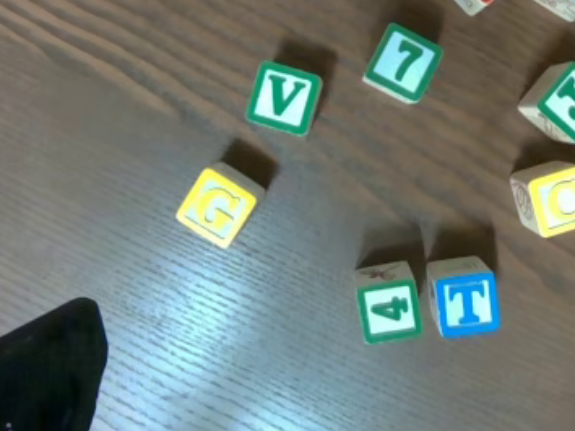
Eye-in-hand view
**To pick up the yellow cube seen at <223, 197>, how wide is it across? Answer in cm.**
I'd say 3 cm.

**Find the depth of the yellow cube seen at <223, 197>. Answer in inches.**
About 10 in.

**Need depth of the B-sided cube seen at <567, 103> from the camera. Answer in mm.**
Estimated at 259 mm.

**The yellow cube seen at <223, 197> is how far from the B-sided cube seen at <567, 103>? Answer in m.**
Just about 0.17 m.

